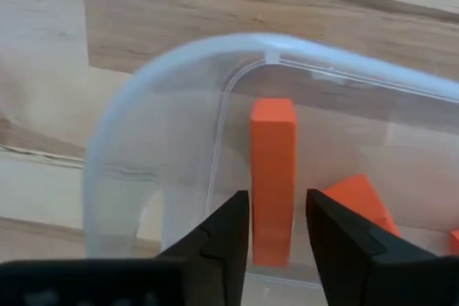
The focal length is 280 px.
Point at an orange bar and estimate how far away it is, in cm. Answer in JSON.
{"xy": [272, 116], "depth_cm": 9.2}
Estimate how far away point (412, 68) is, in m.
0.111
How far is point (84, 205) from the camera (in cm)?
14.3
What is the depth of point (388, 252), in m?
0.061
